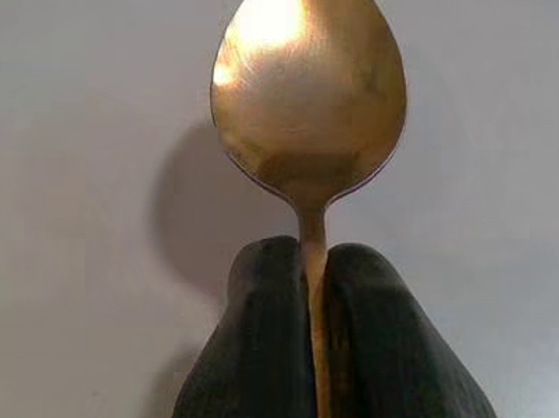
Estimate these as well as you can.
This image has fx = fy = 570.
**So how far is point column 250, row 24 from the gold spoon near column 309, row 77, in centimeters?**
1.8 cm

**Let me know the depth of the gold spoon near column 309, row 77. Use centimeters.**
12.1 cm

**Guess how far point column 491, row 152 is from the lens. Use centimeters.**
14.9 cm

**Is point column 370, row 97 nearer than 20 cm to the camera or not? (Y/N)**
Y

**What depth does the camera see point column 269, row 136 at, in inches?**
4.7 in

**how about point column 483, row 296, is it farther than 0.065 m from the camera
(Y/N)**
Y

